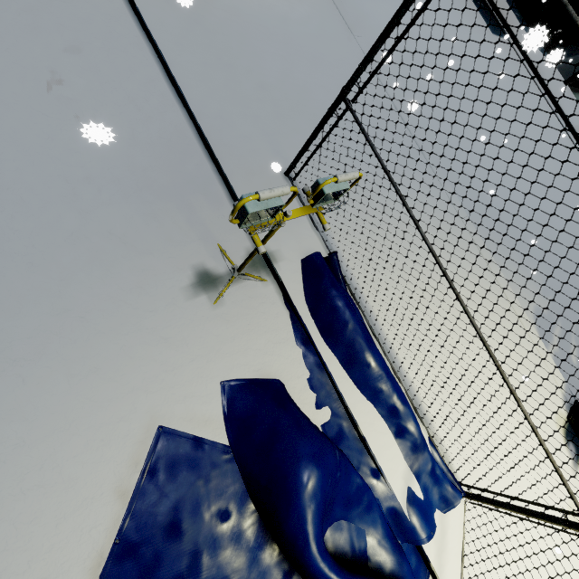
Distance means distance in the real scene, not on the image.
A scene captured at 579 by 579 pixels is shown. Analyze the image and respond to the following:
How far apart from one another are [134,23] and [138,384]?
16.4 feet

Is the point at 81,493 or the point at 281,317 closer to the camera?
the point at 81,493

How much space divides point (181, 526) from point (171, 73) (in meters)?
5.51

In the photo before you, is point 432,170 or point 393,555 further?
point 432,170

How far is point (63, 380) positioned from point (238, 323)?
170cm

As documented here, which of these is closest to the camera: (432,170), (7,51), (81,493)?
(81,493)

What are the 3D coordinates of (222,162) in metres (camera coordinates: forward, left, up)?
(3.91, 0.91, 1.72)

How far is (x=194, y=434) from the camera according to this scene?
2.89 meters

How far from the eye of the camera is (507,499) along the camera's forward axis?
4434 millimetres

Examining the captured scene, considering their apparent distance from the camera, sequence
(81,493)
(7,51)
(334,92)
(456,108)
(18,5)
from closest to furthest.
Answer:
(81,493)
(7,51)
(18,5)
(334,92)
(456,108)

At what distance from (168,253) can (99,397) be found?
1599 millimetres

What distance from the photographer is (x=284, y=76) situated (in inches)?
202

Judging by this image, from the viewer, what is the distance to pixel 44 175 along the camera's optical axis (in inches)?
118

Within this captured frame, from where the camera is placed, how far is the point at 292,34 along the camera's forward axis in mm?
5672

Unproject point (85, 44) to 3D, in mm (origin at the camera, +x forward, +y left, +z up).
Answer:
(3676, 2590, 3107)

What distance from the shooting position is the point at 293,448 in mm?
2875

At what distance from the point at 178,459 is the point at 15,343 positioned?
1.75 m

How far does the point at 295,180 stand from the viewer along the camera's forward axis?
14.3 ft

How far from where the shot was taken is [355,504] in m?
3.31

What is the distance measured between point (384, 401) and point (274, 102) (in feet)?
16.1

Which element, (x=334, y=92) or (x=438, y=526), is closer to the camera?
(x=438, y=526)

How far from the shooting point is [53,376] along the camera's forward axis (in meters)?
2.53

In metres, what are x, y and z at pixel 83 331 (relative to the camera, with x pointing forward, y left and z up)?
(2.74, 1.95, -0.40)
